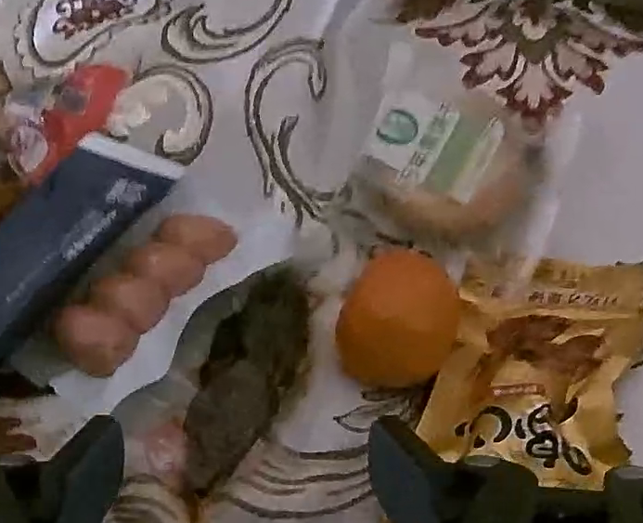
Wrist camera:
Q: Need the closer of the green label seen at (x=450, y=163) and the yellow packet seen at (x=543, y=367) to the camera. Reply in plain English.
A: From the camera's viewpoint, the closer of the green label seen at (x=450, y=163) and the yellow packet seen at (x=543, y=367) is the yellow packet.
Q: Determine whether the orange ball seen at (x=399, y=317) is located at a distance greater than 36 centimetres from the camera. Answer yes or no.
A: No
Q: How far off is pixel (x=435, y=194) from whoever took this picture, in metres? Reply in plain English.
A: The distance between the lens and pixel (x=435, y=194) is 0.211 metres.
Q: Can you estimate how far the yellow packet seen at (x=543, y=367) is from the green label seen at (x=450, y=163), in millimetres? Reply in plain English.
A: Going straight from the green label seen at (x=450, y=163) to the yellow packet seen at (x=543, y=367) covers 70 millimetres.
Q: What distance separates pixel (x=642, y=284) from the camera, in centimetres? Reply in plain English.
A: The range from the camera to pixel (x=642, y=284) is 20.5 centimetres.
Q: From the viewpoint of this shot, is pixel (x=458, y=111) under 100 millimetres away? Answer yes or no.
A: No
